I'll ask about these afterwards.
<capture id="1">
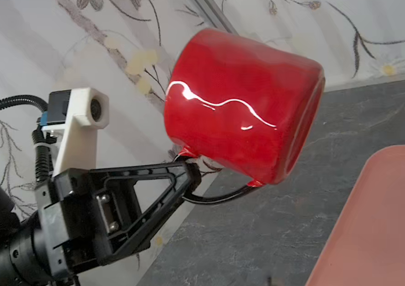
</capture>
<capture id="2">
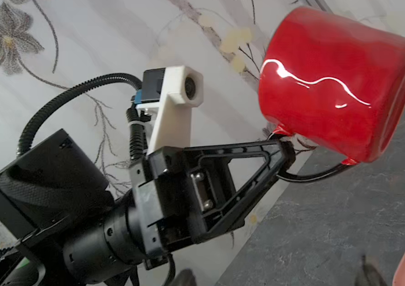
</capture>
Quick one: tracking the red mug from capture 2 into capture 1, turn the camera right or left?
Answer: Left
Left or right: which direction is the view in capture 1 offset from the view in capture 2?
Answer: Right
